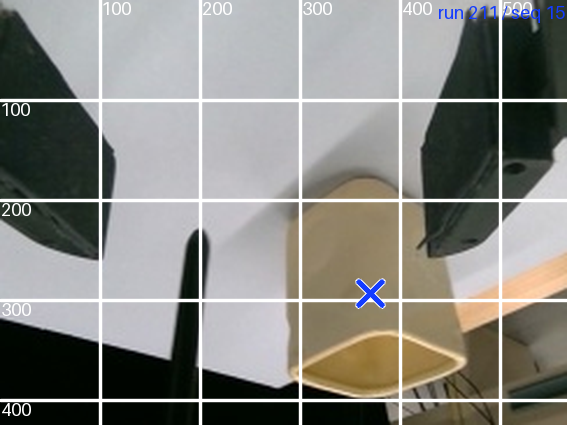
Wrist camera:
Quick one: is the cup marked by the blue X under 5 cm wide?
No.
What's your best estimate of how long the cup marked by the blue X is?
Approx. 13.4 cm.
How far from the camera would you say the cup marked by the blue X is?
Approx. 25.7 cm.
